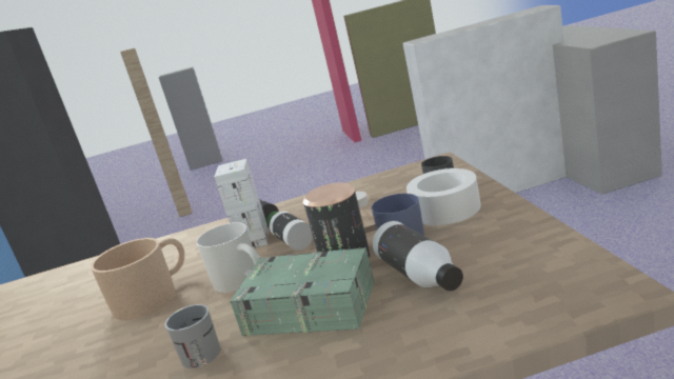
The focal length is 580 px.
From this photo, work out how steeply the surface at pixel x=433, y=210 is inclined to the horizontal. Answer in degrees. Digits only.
90

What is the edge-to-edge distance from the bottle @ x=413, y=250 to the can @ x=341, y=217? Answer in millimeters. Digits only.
20

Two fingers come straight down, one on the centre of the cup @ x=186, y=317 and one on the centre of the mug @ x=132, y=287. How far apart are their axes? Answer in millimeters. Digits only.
213

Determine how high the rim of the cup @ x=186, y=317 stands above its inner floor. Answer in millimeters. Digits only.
53

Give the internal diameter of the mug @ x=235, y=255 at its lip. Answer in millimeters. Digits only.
72

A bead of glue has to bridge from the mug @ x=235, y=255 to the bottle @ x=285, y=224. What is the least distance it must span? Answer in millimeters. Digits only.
56

